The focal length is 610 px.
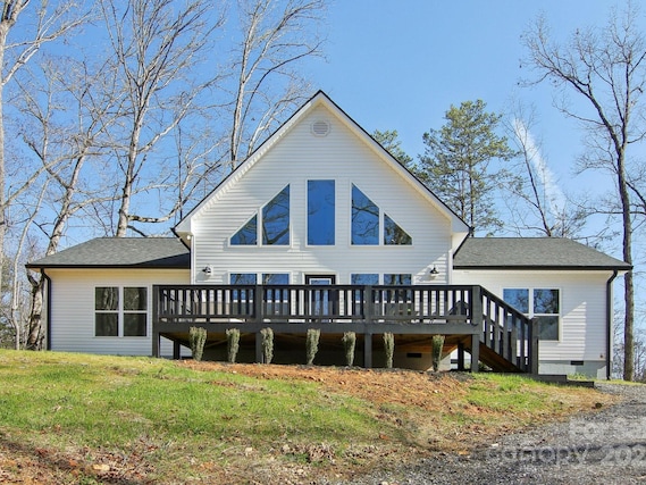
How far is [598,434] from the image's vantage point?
8247 millimetres

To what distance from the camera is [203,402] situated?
8.48 m

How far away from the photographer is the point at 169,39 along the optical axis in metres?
26.5

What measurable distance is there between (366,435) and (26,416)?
13.7 feet

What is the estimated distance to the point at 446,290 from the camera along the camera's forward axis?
13005mm

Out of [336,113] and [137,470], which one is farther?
[336,113]

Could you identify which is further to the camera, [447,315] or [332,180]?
[332,180]

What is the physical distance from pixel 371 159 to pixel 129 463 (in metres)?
11.5

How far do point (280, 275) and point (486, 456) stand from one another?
31.9 feet

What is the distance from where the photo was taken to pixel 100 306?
17787 millimetres

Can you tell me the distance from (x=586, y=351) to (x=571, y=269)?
2.35 m

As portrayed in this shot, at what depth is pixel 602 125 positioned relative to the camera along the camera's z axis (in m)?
25.8

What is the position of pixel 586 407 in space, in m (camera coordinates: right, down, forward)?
(4.49, 2.80, 10.43)

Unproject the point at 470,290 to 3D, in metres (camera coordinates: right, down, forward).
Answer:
(3.14, 1.01, 13.04)

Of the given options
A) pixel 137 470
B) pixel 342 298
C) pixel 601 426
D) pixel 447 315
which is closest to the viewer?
pixel 137 470

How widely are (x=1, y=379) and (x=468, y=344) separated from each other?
9.63 meters

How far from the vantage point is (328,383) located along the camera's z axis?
10.6m

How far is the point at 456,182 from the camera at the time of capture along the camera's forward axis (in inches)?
1294

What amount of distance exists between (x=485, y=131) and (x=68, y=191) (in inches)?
828

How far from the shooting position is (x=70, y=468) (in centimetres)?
614

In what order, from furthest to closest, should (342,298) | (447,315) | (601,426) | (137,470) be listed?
1. (342,298)
2. (447,315)
3. (601,426)
4. (137,470)

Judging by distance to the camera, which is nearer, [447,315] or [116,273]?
[447,315]

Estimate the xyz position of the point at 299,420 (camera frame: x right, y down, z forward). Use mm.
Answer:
(-313, 2338, 8039)
